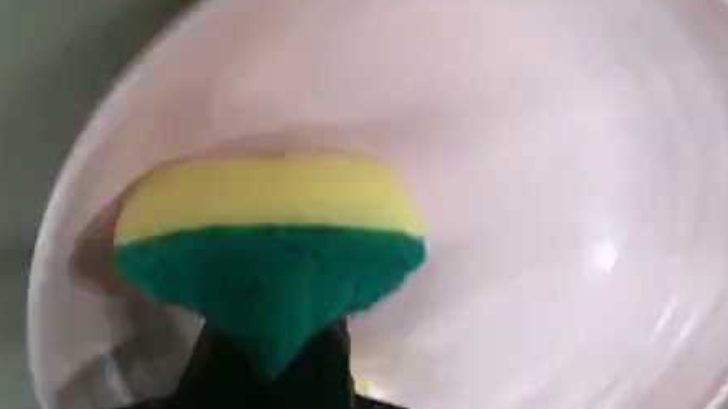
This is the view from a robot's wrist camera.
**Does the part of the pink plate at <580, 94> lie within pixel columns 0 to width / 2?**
no

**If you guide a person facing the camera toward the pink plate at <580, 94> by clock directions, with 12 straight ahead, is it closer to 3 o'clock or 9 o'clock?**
9 o'clock

